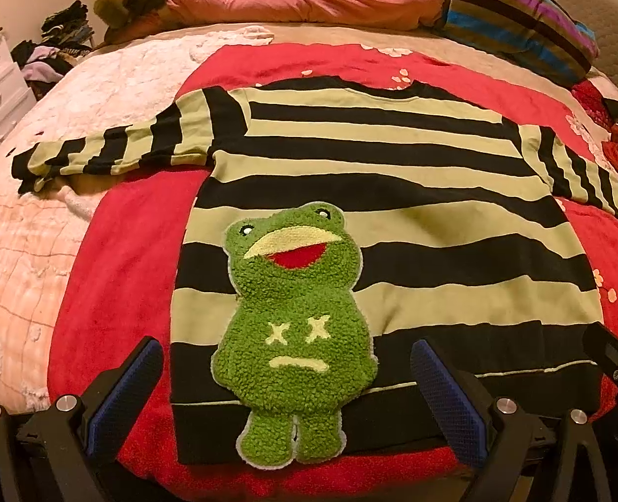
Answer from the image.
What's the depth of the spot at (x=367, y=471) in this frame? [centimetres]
17 cm.

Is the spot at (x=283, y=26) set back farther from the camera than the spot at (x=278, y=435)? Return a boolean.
True

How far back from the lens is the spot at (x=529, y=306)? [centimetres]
21 cm.

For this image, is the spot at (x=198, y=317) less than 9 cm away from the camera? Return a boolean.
False

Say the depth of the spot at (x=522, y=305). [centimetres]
21 cm.

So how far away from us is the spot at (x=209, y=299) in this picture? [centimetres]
21 cm.

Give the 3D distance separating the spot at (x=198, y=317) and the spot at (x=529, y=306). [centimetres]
27 cm.

